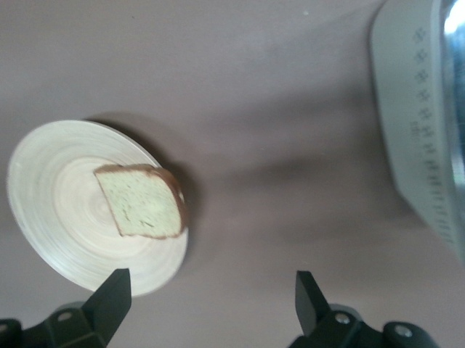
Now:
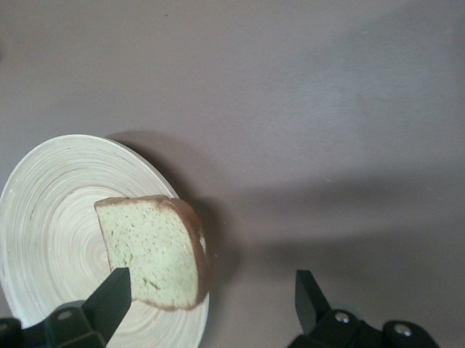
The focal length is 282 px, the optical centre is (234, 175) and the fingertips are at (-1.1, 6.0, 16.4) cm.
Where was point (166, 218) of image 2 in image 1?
[154, 182]
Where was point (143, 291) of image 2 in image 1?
[141, 228]
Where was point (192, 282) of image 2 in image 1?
[176, 221]
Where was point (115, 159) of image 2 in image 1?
[105, 138]
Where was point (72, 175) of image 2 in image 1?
[69, 149]
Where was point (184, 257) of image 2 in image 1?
[170, 206]
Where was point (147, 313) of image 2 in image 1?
[145, 242]
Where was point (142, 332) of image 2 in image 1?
[141, 255]
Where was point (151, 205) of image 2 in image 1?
[142, 173]
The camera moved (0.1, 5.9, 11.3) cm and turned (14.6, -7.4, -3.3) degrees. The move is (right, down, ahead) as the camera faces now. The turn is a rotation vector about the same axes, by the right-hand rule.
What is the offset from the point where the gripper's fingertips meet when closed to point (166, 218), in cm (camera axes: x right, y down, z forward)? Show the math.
Same point in image 1: (154, 182)
Lens distortion: small
Corrected for the turn = (154, 182) rotated by (-14.6, 7.4, 3.3) degrees = (188, 251)
Parallax in y = 251 - 218 = 33 px
Pixels from centre = 251 - 175 = 76 px
Depth = (focal length * move down - pixels from centre * move ahead) / parallax = (282 * 5.9 - 76 * 11.3) / 33 = (1663.8 - 858.8) / 33 = 805 / 33 = 24.4 cm
Right of the camera = (x - centre x) * depth / focal length = (166 - 234) * 24.4 / 282 = -5.9 cm
Down from the camera = (y - centre y) * depth / focal length = (218 - 175) * 24.4 / 282 = 3.7 cm
From the fingertips = (right, down, depth) - fingertips = (-5.9, 3.7, 24.4) - (-1.1, 6.0, 16.4) = (-4.8, -2.3, 8.0) cm
If I closed now, would that point be between the fingertips? no
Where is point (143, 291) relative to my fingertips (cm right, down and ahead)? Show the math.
Same point in image 1: (141, 228)
Lens distortion: small
Corrected for the turn = (141, 228) rotated by (-14.6, 7.4, 3.3) degrees = (169, 300)
Parallax in x = 169 - 143 = 26 px
Pixels from centre = 169 - 234 = -65 px
Depth = (focal length * move right - pixels from centre * move ahead) / parallax = (282 * 0.1 - (-65) * 11.3) / 26 = (28.2 - (-734.5)) / 26 = 762.7 / 26 = 29.3 cm
Right of the camera ≈ -9.5 cm
Down from the camera ≈ 12.2 cm
From the fingertips = (right, down, depth) - fingertips = (-9.5, 12.2, 29.3) - (-1.1, 6.0, 16.4) = (-8.4, 6.2, 12.9) cm
If I closed now, would that point be between the fingertips? no
